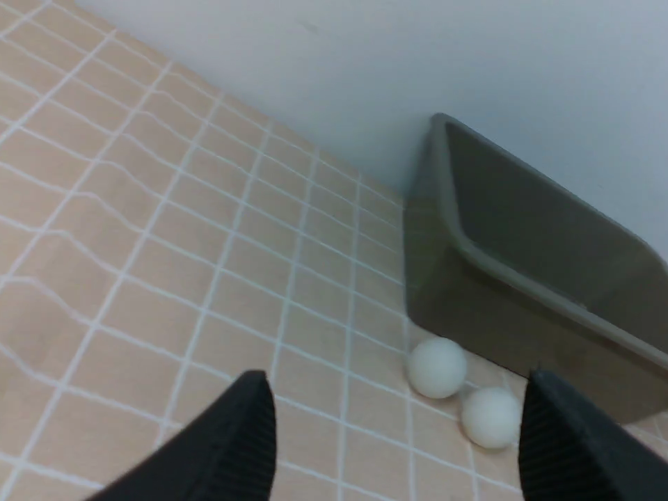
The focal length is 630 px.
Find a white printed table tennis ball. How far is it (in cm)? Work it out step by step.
Pixel: (437, 360)
Opposite edges: (437, 337), (437, 398)
Apparent size = 398 − 337 = 61 px
Physical size ≈ 3.9 cm
Distance from the camera = focal length × physical size ÷ apparent size = 630 × 3.9 ÷ 61 = 40.3 cm
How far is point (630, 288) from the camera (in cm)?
66.0
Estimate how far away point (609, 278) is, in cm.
66.6
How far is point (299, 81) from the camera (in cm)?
55.7
